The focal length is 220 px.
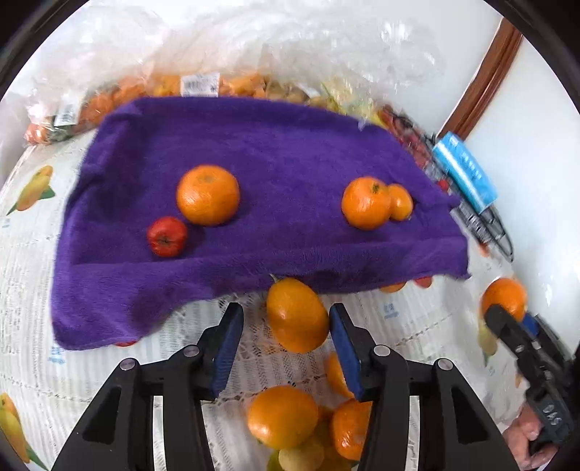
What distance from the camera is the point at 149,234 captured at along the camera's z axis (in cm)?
11.0

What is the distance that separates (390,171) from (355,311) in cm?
19.8

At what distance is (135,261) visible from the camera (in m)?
0.106

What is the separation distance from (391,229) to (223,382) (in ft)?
0.621

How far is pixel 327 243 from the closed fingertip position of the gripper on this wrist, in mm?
63

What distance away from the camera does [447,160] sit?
31.8 centimetres

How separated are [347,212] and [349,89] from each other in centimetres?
19.4

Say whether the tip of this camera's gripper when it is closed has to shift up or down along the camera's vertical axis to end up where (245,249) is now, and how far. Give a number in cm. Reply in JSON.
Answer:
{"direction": "up", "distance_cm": 3.6}

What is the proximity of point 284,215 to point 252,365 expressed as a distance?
0.357 ft

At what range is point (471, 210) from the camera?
0.924 feet

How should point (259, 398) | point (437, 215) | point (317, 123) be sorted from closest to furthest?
point (259, 398) → point (437, 215) → point (317, 123)

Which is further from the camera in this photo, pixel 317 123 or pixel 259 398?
pixel 317 123

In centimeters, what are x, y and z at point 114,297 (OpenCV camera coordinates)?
(-7.8, 2.1, 7.8)

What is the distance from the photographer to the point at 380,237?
187mm

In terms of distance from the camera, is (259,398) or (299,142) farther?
(299,142)

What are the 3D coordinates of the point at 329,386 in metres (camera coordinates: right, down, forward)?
(0.026, 0.082, 0.116)

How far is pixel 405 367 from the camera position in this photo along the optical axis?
0.209ft

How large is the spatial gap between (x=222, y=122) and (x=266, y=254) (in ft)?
0.607

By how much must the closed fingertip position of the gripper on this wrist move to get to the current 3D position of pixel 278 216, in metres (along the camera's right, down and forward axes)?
(-0.005, -0.061, 0.037)

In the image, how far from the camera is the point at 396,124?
0.305 meters

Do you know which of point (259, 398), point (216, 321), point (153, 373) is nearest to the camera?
point (153, 373)

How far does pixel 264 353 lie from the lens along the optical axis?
0.389ft

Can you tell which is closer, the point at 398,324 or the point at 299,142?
the point at 398,324

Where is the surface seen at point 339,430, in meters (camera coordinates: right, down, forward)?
(0.027, 0.092, 0.085)

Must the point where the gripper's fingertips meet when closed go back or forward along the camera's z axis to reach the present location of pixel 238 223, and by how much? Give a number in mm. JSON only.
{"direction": "forward", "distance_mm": 23}

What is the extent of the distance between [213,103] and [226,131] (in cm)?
3.8

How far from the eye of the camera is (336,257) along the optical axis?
122mm
